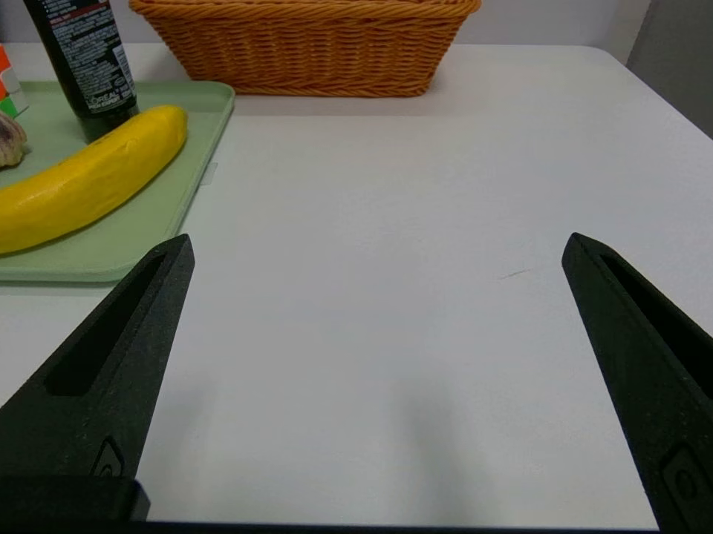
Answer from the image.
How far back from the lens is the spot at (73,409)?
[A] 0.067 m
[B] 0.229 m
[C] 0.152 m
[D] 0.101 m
A
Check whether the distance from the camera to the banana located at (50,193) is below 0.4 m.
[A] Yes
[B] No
A
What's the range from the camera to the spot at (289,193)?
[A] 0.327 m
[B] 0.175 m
A
